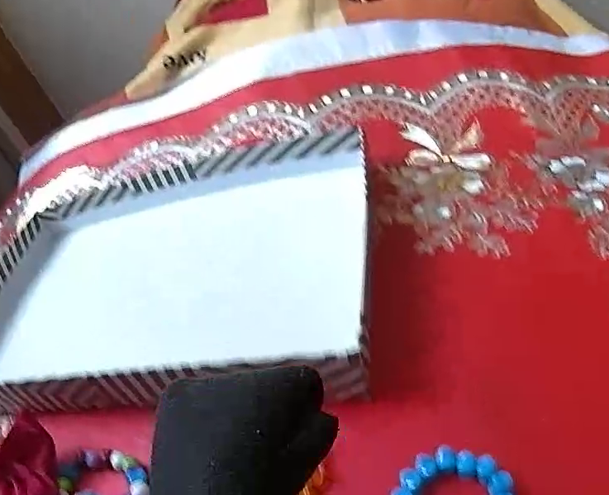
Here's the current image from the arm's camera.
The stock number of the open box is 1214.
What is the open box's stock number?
It is 1214.

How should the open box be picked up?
Gently by a side wall, without crushing it.

quick q: point [71, 487] under 35 centimetres from the cam? Return a boolean.
True

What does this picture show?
An open, empty box with a striped outside and white inside sits on a red embroidered cloth, with beaded bracelets and a black fabric-covered object near the bottom edge.

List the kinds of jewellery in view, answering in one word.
Bracelets

Need the closer of point [110, 350] and the point at [234, 458] to the camera. Answer in a sentence.
The point at [234, 458] is closer to the camera.

